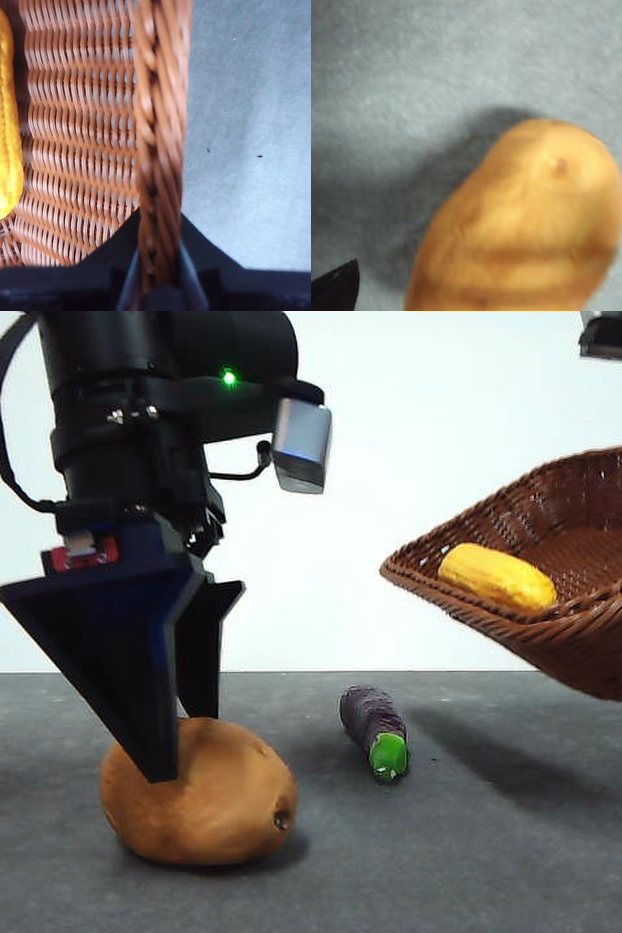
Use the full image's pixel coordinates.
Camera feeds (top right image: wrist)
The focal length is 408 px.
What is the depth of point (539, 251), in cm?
12.2
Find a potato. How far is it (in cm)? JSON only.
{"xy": [518, 244], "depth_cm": 12.2}
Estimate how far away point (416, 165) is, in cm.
17.0
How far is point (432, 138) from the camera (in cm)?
16.8
